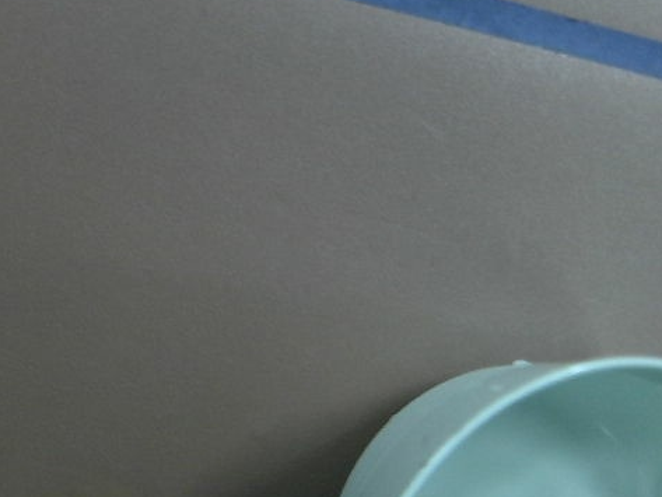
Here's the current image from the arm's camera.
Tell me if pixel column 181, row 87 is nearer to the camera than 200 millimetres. Yes
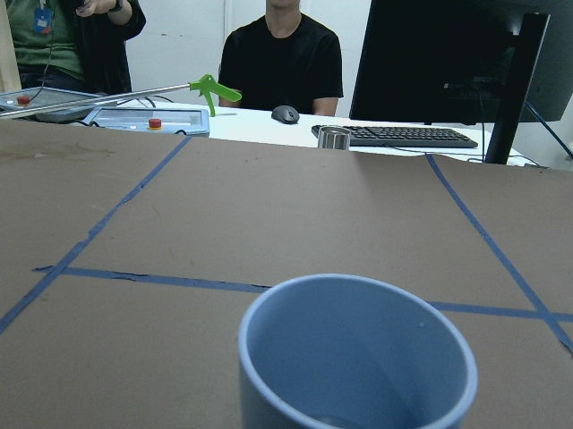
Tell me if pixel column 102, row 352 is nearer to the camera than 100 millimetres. No
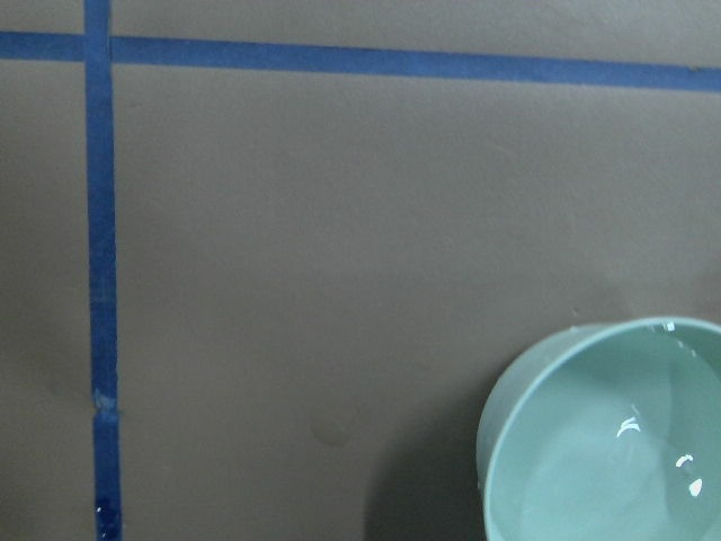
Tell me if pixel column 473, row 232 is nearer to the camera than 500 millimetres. Yes
